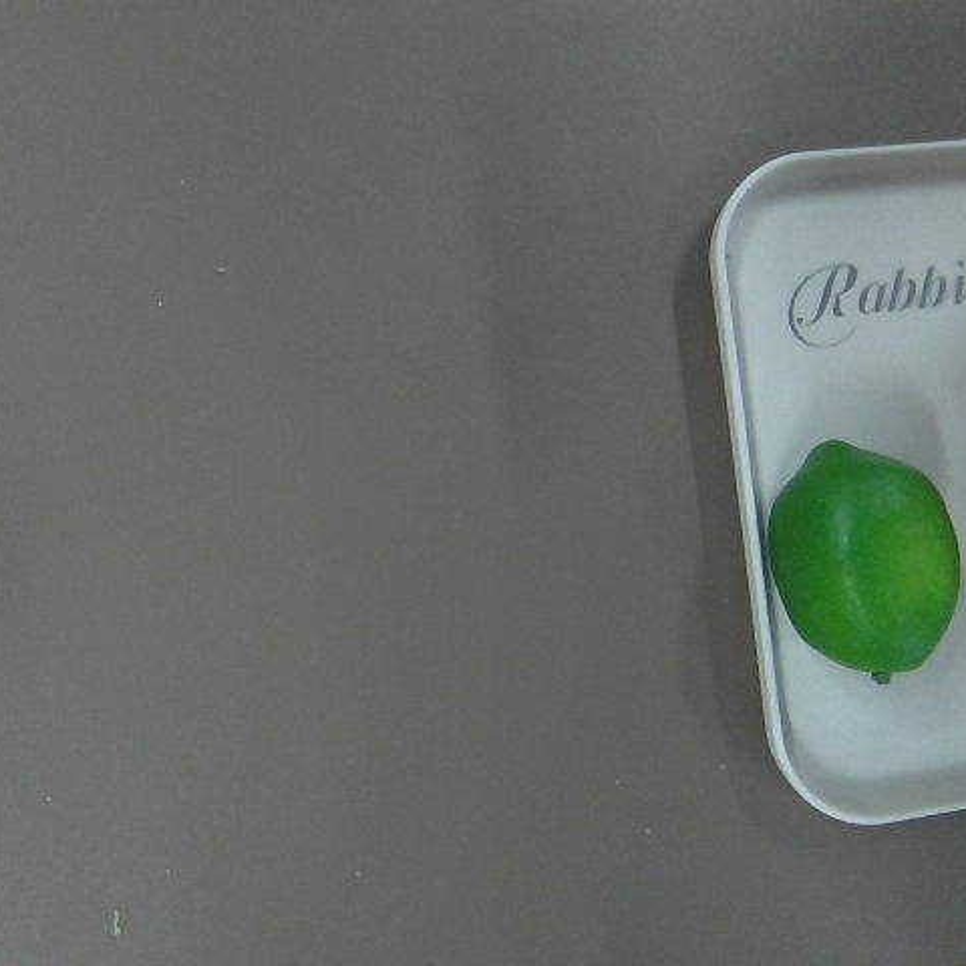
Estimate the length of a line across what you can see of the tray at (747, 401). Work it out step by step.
Real size ≈ 22.4 cm
Edge pixels: (863, 147), (863, 824)
Size in the image = 824 − 147 = 677 px
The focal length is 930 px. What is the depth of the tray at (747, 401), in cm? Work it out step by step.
Distance = focal length × real size ÷ size in the image = 930 × 22.4 ÷ 677 = 30.8 cm
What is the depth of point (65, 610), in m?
0.290
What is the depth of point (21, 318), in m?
0.288
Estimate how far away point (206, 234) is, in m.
0.295
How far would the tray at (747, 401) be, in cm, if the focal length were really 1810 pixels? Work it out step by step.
Distance = focal length × real size ÷ size in the image = 1810 × 22.4 ÷ 677 = 59.9 cm
